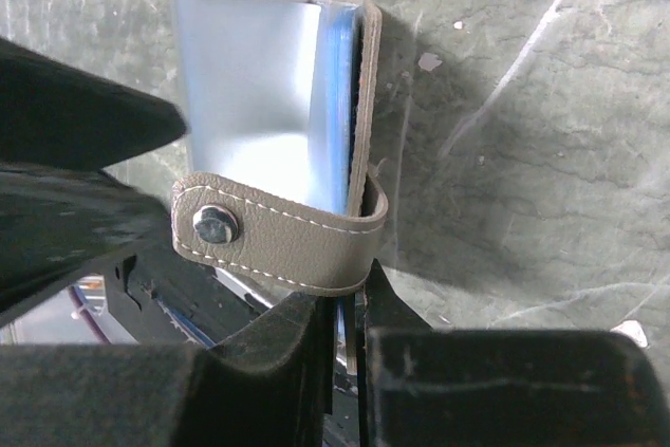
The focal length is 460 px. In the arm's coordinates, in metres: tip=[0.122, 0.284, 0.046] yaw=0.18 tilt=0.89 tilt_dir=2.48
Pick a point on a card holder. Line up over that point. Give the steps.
Card holder: at (247, 231)
Going straight down, the gripper lands at: (417, 241)
Gap right in the picture ≈ 0.015 m, ignoring height (the point only appears left of the landing spot because of the viewpoint)
Gap up in the picture ≈ 0.027 m
Picture right, in the arm's axes = (cos(yaw), sin(yaw)) = (cos(0.18), sin(0.18)) = (0.984, 0.179)
Picture up, in the arm's axes = (-sin(yaw), cos(yaw)) = (-0.179, 0.984)
Move = gap right × picture right + gap up × picture up = 0.015 × (0.984, 0.179) + 0.027 × (-0.179, 0.984) = (0.010, 0.029) m
Target = tip + move = (0.122, 0.284) + (0.010, 0.029) = (0.132, 0.313) m
Length of the move = √(0.010² + 0.029²) = 0.031 m
Lined up before the move (within 0.02 m)? 0.031 ≥ 0.02, so no
